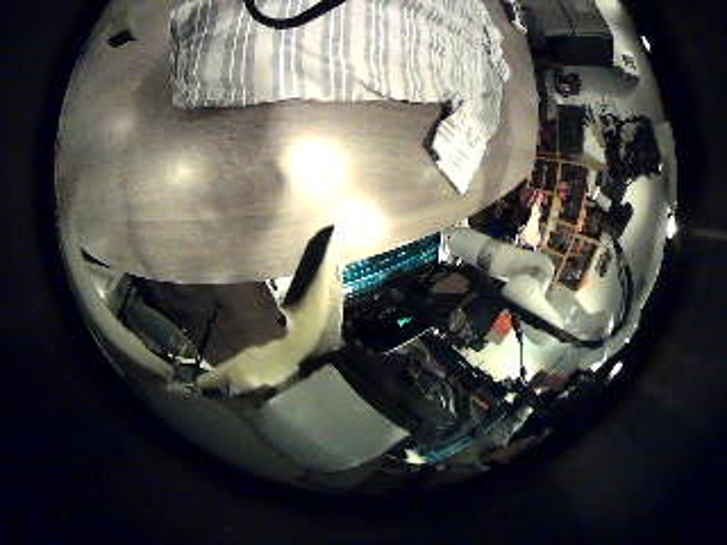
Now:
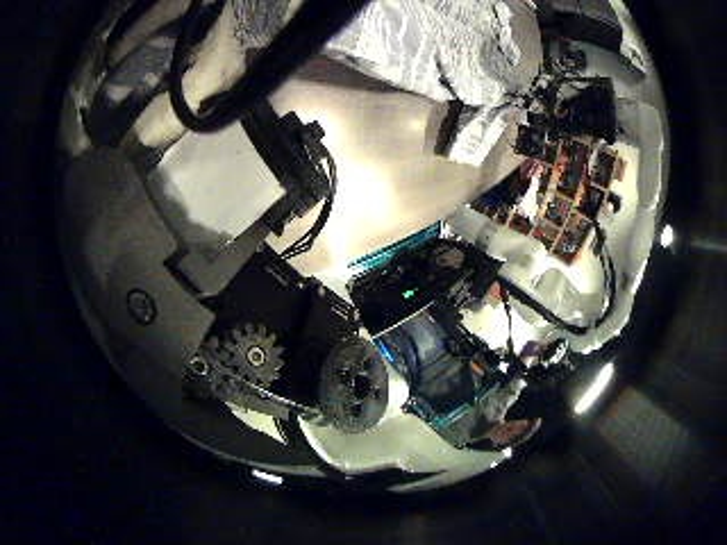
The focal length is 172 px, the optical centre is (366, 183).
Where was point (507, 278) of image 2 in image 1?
[517, 301]
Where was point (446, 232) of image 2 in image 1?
[445, 257]
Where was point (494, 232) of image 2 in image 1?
[497, 250]
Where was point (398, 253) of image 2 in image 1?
[392, 275]
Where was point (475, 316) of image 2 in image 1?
[478, 355]
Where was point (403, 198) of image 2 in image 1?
[395, 200]
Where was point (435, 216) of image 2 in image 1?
[431, 227]
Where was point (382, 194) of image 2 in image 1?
[373, 191]
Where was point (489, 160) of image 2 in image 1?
[486, 173]
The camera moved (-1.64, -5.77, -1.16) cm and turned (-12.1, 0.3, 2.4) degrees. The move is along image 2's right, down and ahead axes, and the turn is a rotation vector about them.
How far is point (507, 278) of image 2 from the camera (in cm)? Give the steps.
In image 1: (517, 301)
Lens distortion: too large to triangulate
Depth by eye: about 32.0 cm
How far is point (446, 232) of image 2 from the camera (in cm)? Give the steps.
In image 1: (445, 257)
Lens distortion: too large to triangulate
Depth by eye: about 54.6 cm
